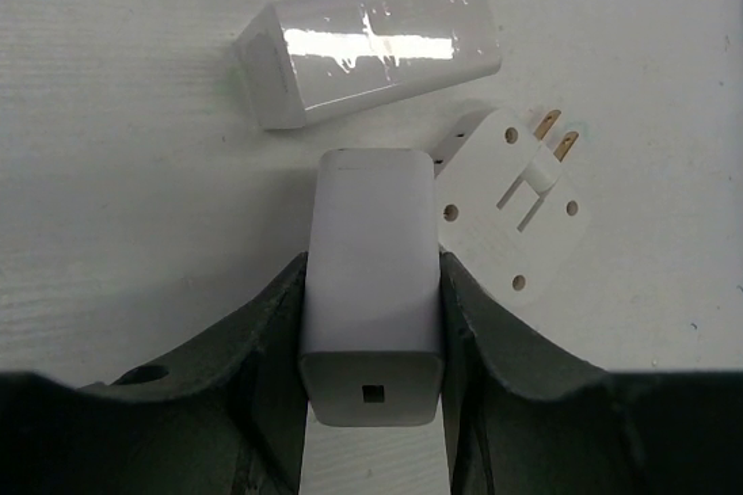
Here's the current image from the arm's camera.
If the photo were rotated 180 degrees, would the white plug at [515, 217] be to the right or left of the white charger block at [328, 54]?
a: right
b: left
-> b
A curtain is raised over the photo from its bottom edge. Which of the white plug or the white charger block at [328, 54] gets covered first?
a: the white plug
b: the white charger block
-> a
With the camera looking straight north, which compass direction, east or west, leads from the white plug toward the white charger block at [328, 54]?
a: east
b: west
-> b
